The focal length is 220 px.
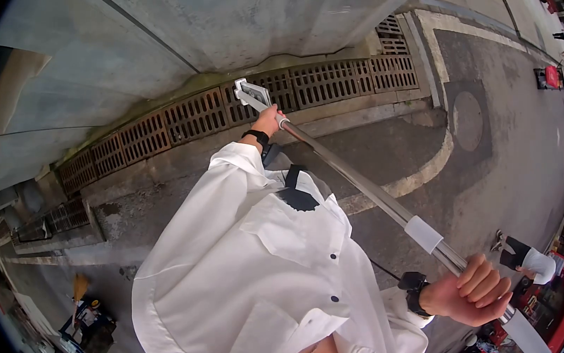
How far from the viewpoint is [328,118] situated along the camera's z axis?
157.2 cm

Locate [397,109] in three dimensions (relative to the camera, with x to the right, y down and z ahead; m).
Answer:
(0.989, -0.571, 1.590)

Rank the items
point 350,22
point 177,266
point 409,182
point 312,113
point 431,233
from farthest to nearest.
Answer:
point 409,182 > point 312,113 > point 350,22 > point 431,233 > point 177,266

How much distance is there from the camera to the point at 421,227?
0.246 metres

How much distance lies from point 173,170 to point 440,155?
2.410 m

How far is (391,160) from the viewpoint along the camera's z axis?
65.98 inches

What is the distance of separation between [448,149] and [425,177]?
449 mm

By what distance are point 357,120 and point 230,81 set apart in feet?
3.313

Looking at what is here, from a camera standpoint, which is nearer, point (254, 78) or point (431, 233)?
point (431, 233)

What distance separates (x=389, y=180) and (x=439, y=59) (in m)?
1.434

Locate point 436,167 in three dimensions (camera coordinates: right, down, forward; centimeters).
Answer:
(149.9, -8.2, 170.1)

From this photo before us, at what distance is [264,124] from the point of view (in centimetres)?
56.5

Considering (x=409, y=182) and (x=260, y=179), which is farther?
(x=409, y=182)

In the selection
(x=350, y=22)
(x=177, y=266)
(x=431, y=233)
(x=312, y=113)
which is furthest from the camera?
(x=312, y=113)

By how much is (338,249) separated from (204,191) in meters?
0.264

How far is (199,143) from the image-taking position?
155.0 cm

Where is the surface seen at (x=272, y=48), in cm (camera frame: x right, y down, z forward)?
(-6.9, -82.3, 121.5)

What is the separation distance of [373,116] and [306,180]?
126.0 centimetres

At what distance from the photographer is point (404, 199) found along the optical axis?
5.751 ft

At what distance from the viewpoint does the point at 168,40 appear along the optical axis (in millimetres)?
687

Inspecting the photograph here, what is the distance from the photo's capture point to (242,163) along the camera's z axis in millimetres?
402

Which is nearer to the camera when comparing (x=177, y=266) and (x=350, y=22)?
(x=177, y=266)

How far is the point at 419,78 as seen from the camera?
5.064ft
